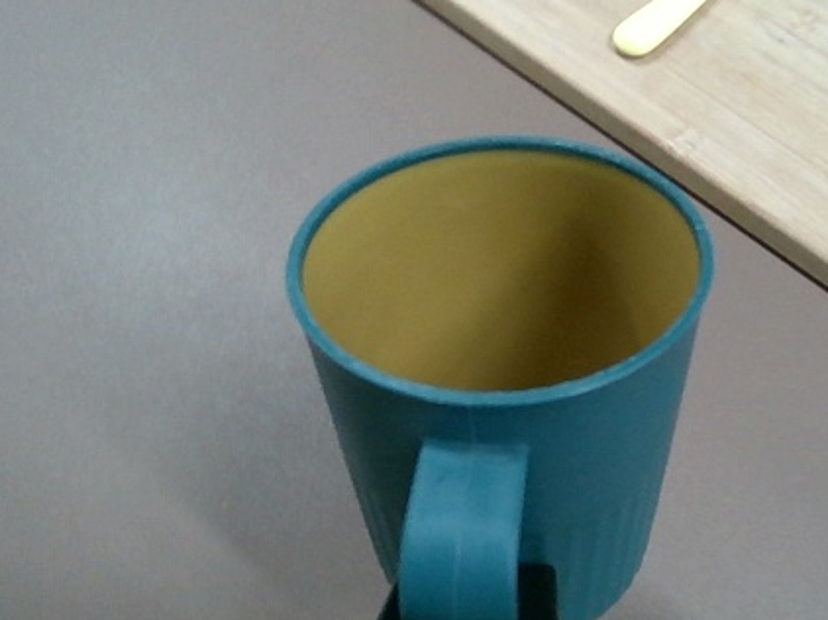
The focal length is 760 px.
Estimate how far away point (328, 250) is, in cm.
16.2
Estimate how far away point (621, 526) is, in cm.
16.4
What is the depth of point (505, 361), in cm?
21.4
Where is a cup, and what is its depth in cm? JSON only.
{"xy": [499, 293], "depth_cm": 20.1}
